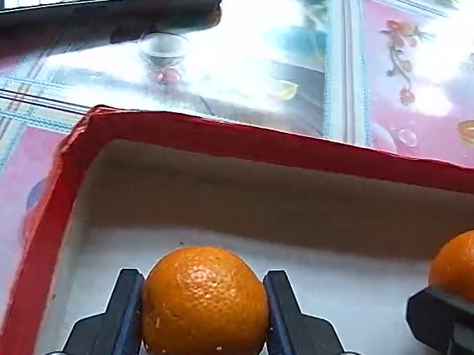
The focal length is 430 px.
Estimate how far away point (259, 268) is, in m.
0.143
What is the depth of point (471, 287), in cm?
11.6
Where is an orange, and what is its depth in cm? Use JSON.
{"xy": [206, 314], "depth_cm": 9.7}
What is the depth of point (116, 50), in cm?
19.7
